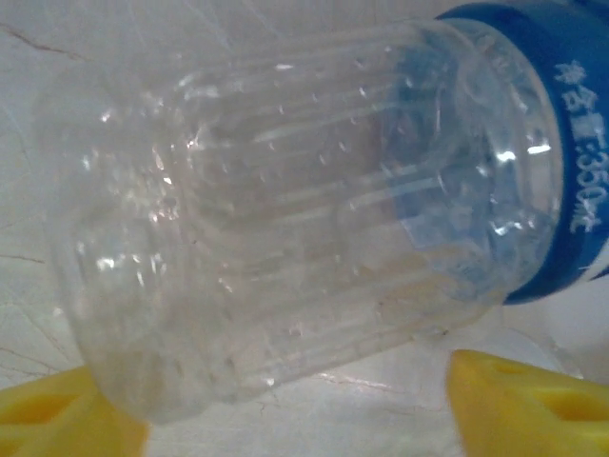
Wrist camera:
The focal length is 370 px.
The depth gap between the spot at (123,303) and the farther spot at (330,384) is 26 millimeters.
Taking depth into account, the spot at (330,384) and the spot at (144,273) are 70 millimeters apart.
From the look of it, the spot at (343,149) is 110 millimeters from the camera.
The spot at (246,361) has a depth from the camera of 111 millimeters.
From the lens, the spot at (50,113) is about 92 millimeters away.
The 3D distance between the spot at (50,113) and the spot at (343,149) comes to 77 millimeters.
